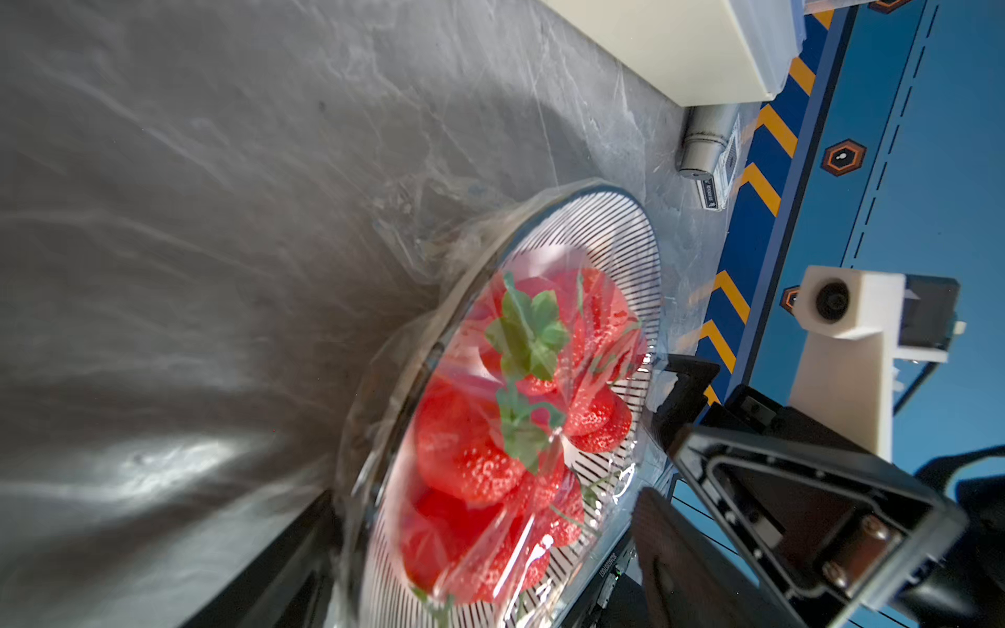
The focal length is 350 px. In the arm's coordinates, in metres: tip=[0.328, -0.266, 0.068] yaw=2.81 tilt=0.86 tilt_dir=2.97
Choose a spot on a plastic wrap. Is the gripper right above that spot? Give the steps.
Plastic wrap: at (492, 548)
Where the gripper would land: (476, 495)
Error right in the picture ≈ 0.004 m
Error up in the picture ≈ -0.020 m
Picture right, in the arm's axes = (cos(yaw), sin(yaw)) = (cos(2.81), sin(2.81)) = (-0.946, 0.326)
Picture up, in the arm's axes = (-sin(yaw), cos(yaw)) = (-0.326, -0.946)
Move = error right · picture right + error up · picture up = 0.004 · (-0.946, 0.326) + (-0.020) · (-0.326, -0.946) = (0.003, 0.020) m
Target = tip + move = (0.328, -0.266) + (0.003, 0.020) = (0.331, -0.246) m
Distance to move = √(0.003² + 0.020²) = 0.02022 m
Lined up (within 0.02 m)? 0.02022 ≥ 0.02, so no
